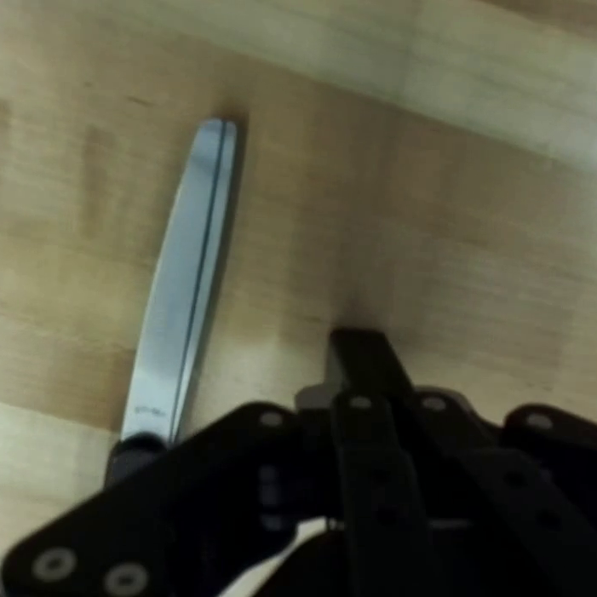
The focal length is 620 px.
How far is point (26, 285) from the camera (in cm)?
16.0
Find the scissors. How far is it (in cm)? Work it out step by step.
Pixel: (163, 373)
Opposite edges: (149, 298), (207, 313)
Apparent span = √((207 − 149)² + (313 − 298)²) = 60 px
True span ≈ 1.5 cm
Distance = focal length × true span / apparent span = 620 × 1.5 / 60 = 15.5 cm
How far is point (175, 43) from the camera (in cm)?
14.3
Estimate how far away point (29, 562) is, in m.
0.083
